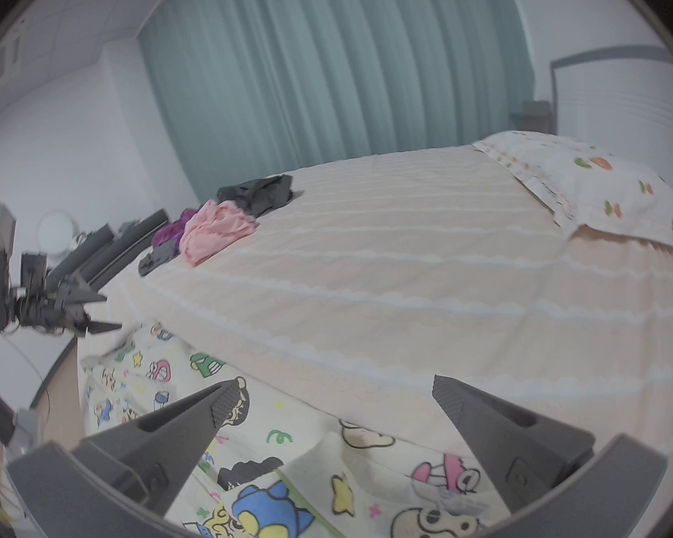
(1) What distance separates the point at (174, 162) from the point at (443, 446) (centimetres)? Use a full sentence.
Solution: Taking depth into account, the point at (174, 162) and the point at (443, 446) are 304 centimeters apart.
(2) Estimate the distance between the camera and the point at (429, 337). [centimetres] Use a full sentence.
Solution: Seen from the camera, the point at (429, 337) lies at a depth of 16 centimeters.
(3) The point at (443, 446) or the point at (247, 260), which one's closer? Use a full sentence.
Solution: When the point at (247, 260) and the point at (443, 446) are compared by distance to the camera, the closer is the point at (443, 446).
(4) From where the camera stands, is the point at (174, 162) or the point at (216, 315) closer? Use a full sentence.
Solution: The point at (174, 162) and the point at (216, 315) differ in depth, and the closer of them is the point at (216, 315).
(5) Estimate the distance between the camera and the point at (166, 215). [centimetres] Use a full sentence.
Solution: From the viewpoint of this photo, the point at (166, 215) is 194 centimeters away.
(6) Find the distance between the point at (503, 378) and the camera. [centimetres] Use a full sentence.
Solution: As far as I can tell, the point at (503, 378) is 11 centimeters from the camera.
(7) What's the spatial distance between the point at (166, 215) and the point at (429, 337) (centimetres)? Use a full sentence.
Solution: Between the point at (166, 215) and the point at (429, 337), the distance is 282 centimeters.
